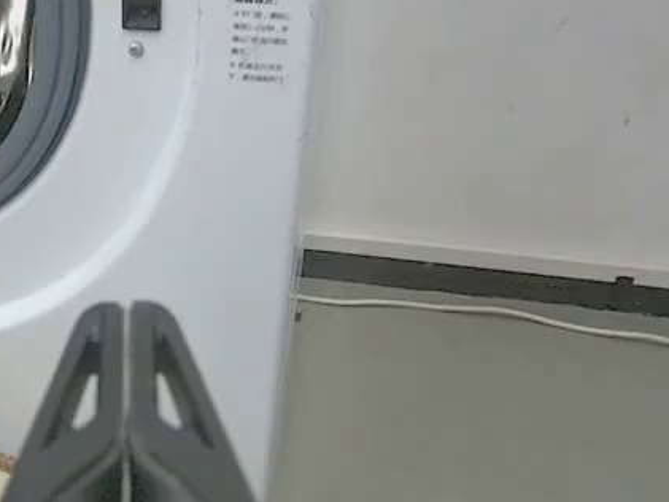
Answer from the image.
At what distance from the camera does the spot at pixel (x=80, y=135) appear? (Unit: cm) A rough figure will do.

Maybe 47 cm.

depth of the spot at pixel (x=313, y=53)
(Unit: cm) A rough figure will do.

Roughly 42 cm from the viewpoint.

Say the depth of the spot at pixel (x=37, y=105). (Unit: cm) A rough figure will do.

45 cm, roughly.

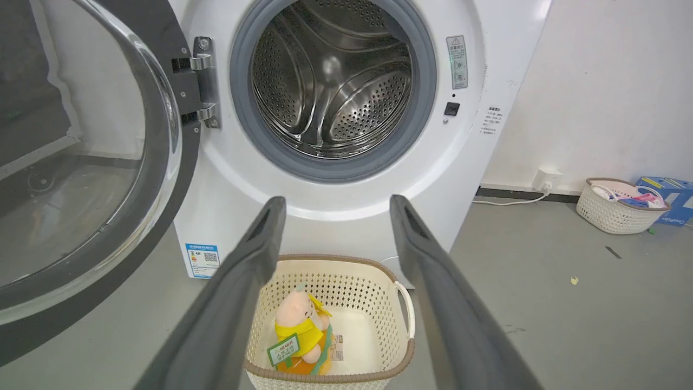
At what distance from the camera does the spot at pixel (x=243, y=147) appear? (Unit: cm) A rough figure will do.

Maybe 48 cm.

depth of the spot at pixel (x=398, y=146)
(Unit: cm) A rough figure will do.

Roughly 49 cm from the viewpoint.

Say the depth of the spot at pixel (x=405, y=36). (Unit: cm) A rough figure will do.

40 cm, roughly.

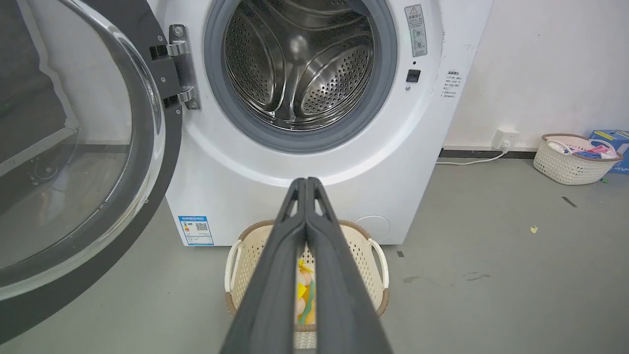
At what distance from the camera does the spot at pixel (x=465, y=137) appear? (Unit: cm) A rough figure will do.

Maybe 110 cm.

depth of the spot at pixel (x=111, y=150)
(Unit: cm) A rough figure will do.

Roughly 32 cm from the viewpoint.

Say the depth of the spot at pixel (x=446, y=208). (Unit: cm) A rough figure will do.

86 cm, roughly.

